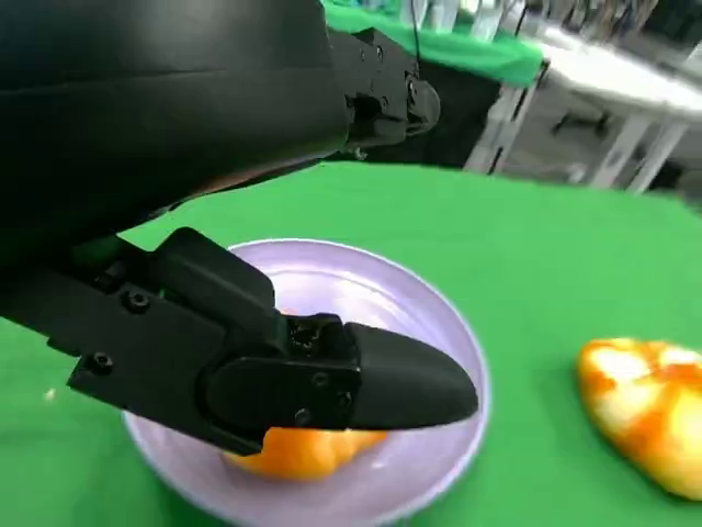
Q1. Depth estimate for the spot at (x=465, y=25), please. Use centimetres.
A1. 85.7 cm

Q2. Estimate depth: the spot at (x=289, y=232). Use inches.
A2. 14.2 in

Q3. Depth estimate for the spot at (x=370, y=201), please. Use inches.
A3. 16.8 in

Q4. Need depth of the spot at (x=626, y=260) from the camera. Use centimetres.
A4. 43.6 cm

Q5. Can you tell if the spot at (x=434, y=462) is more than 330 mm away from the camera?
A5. no

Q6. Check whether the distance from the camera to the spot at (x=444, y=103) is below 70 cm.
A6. no

